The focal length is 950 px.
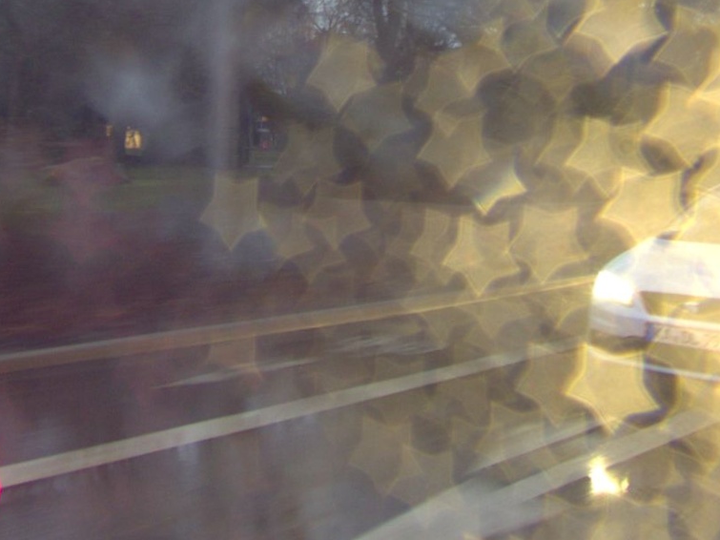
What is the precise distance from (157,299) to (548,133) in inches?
483

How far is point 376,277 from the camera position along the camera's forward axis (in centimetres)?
1086

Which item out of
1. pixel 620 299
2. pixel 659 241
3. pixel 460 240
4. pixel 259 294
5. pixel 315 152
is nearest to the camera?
pixel 620 299

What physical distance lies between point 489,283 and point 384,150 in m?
3.28

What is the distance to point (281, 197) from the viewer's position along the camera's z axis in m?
14.1

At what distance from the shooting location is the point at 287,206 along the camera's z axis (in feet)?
45.4

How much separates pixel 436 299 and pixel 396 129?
4176 millimetres

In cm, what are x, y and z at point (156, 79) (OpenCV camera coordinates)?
(-831, -748, 3791)

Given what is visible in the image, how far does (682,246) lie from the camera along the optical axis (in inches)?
284

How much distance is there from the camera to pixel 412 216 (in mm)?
12876

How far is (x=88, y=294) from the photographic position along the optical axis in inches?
302

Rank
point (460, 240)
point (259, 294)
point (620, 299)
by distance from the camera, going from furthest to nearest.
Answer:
point (460, 240)
point (259, 294)
point (620, 299)

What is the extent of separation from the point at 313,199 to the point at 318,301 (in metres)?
3.76

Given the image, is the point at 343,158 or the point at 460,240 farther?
the point at 343,158

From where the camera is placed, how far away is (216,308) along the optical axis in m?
8.63

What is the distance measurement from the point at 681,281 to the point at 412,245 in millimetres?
6377

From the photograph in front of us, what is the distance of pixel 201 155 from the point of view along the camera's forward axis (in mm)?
51891

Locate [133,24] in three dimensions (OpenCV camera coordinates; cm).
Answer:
(-751, -784, 3039)

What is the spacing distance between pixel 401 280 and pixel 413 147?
329 centimetres

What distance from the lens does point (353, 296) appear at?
33.0 ft

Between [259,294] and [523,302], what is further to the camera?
[523,302]

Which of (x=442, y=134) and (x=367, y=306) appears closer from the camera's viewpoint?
(x=367, y=306)

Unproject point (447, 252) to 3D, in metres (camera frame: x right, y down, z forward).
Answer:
(1.09, -0.23, 12.86)
